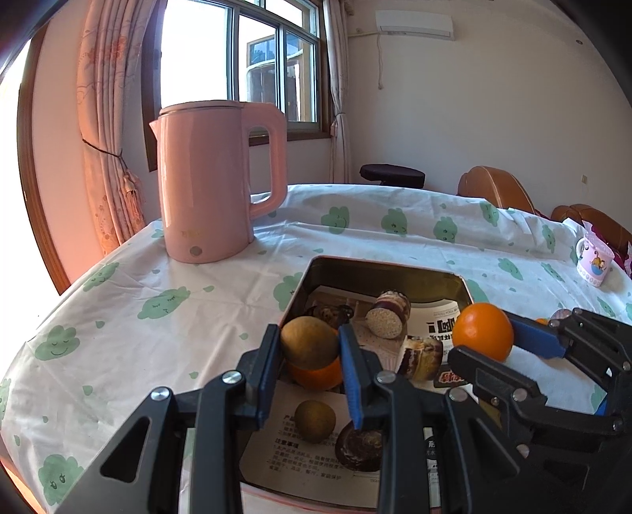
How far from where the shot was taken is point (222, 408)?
61 mm

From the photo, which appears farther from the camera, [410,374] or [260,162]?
[260,162]

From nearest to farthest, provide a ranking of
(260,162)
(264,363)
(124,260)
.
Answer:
(264,363) < (124,260) < (260,162)

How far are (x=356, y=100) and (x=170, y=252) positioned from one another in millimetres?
2525

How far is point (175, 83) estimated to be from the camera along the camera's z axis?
75.4 centimetres

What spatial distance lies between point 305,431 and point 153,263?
11.91 inches

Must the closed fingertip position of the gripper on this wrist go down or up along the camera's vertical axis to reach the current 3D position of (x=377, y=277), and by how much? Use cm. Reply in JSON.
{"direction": "up", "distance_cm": 2.8}

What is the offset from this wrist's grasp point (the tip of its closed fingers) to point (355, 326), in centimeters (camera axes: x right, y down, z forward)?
(4.2, 1.5, 7.9)

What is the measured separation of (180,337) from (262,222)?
0.251 metres

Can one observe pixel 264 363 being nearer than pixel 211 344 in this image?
Yes

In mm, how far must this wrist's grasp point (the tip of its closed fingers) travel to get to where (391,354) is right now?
92

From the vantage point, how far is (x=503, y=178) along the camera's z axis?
102.9 cm

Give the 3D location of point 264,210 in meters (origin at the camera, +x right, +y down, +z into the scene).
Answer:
(-0.065, -0.087, 0.341)

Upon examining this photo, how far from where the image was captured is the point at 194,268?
0.959 feet

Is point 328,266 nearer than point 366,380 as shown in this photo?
No

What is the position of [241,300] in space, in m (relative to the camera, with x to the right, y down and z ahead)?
(-0.070, 0.031, 0.241)

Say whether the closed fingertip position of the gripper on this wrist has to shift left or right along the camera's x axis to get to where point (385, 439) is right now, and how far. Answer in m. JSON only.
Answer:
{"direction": "right", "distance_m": 0.023}

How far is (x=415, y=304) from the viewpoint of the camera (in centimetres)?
22.8

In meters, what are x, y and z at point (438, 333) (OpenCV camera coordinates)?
(0.118, 0.057, 0.192)

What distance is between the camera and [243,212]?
0.323m

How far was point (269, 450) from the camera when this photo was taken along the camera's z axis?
11.7 centimetres

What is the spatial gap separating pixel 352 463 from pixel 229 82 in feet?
5.146

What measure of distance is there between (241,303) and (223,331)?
40mm

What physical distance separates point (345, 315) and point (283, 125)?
257 millimetres

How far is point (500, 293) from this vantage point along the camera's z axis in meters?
0.237

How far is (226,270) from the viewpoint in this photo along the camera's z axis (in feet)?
0.956

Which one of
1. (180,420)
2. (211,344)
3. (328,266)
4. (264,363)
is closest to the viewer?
(180,420)
